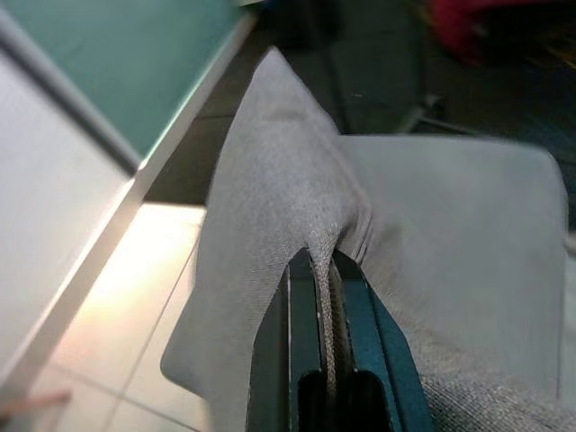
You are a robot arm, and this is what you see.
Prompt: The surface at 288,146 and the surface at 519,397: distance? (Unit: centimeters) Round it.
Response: Roughly 12 centimeters.

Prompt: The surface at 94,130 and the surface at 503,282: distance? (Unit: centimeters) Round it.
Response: Roughly 127 centimeters.

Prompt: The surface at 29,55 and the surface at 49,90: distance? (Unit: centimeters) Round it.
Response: Roughly 10 centimeters.

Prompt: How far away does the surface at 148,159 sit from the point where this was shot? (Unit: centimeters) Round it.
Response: Roughly 143 centimeters.

